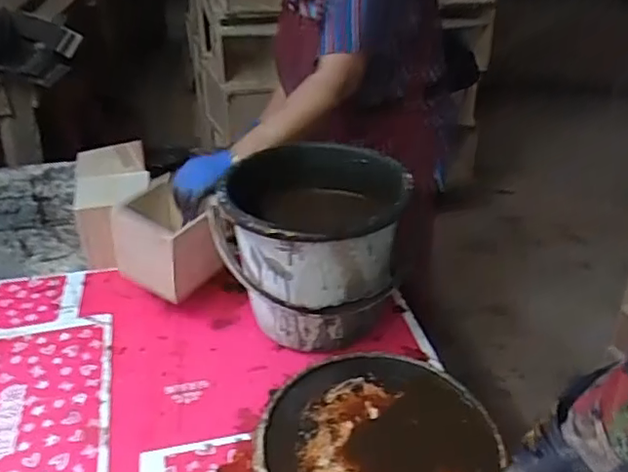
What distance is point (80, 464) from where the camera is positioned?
69.8 centimetres

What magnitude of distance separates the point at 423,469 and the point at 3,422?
1.732 ft

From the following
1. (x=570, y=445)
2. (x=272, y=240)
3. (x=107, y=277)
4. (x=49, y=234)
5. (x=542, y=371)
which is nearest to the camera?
(x=570, y=445)

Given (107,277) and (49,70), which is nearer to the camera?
(107,277)

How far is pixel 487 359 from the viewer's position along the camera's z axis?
170.9cm

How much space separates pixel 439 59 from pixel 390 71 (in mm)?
135

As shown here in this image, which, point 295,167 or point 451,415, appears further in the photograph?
point 295,167

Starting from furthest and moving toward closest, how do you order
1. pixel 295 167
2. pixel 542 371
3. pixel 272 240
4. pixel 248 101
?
pixel 248 101 → pixel 542 371 → pixel 295 167 → pixel 272 240

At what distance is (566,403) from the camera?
37.6 centimetres

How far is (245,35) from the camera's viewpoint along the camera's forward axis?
1.838 metres

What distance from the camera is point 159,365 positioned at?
33.21 inches

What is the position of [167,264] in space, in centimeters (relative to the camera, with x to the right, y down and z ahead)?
(-21.1, 4.1, 84.7)

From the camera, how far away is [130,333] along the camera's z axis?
0.896 m

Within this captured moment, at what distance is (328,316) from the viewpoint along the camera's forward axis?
2.602 ft

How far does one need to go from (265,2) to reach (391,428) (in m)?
1.306

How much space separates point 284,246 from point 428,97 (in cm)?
55.7

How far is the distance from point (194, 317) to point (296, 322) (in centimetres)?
19.4

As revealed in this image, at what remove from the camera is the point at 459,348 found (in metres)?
1.723

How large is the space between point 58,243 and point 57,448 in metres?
0.475

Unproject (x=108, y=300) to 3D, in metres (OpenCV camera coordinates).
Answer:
(-0.332, 0.105, 0.952)

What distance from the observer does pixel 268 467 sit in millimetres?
679

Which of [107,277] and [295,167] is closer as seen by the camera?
[295,167]

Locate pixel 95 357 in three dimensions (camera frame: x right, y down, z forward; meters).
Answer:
(-0.317, 0.176, 0.853)
